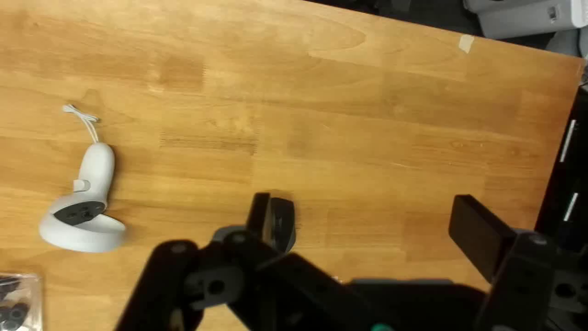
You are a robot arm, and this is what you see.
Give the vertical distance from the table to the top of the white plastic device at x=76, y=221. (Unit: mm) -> about 78 mm
